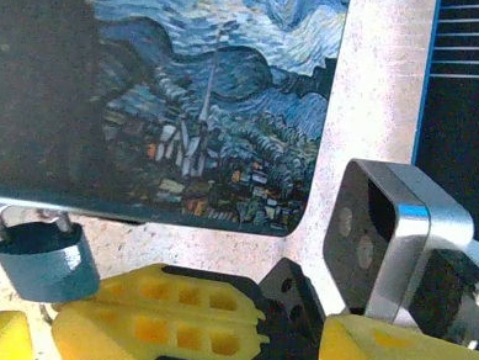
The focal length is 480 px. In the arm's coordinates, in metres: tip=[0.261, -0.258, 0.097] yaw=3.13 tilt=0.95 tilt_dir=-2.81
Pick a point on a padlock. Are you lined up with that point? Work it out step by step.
Padlock: pixel (47, 260)
Going straight down, the gripper lands at: (8, 265)
Offset right in the image: about 0.007 m
Offset up in the image: about 0.001 m
Image right, in the arm's axes = (cos(yaw), sin(yaw)) = (cos(3.13), sin(3.13)) = (-1.000, 0.012)
Image up, in the arm's axes = (-sin(yaw), cos(yaw)) = (-0.012, -1.000)
Move = offset right * image right + offset up * image up = 0.007 * (-1.000, 0.012) + 0.001 * (-0.012, -1.000) = (-0.007, -0.001) m
Target = tip + move = (0.261, -0.258) + (-0.007, -0.001) = (0.254, -0.259) m
Distance to move = sqrt((-0.007)^2 + (-0.001)^2) = 0.007 m
Lined up (within 0.02 m)? 0.007 < 0.02, so yes
